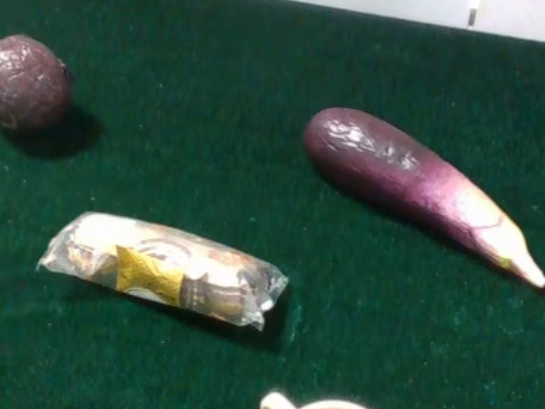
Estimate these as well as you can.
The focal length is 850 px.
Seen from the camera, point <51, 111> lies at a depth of 56.2 centimeters.
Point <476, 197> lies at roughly 50.2 centimeters from the camera.
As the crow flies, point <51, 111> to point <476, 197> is 27.5 centimeters.
